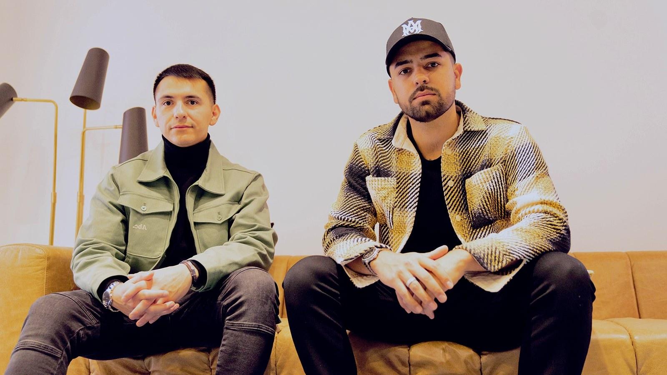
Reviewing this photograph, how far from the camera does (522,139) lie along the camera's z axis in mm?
1562

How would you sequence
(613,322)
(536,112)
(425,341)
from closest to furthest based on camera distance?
1. (425,341)
2. (613,322)
3. (536,112)

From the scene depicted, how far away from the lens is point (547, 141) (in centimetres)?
246

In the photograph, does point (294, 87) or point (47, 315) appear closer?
point (47, 315)

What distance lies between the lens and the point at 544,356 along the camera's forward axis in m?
1.21

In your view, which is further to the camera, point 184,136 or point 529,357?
point 184,136

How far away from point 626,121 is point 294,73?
64.0 inches

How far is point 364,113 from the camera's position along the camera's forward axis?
2637 millimetres

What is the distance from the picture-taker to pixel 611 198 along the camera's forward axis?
2408 millimetres

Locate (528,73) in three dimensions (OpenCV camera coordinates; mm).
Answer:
(945, -552, 2521)

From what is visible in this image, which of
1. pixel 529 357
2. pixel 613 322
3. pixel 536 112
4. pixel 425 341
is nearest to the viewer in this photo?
pixel 529 357

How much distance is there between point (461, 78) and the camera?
2.57 meters

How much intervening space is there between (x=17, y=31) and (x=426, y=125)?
2718mm

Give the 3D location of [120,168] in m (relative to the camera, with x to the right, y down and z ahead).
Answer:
(-0.77, -0.07, 1.89)

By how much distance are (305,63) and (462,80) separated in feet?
2.67

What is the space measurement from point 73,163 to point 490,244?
8.30 feet

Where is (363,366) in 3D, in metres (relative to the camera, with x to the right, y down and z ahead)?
(0.09, 0.52, 1.50)

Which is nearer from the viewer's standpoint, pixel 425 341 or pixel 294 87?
pixel 425 341

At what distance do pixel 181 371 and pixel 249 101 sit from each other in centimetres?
157

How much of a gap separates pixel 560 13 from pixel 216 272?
209 cm

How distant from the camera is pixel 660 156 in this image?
7.86 ft

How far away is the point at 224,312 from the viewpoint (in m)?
1.49

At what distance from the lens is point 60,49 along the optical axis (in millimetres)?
3074
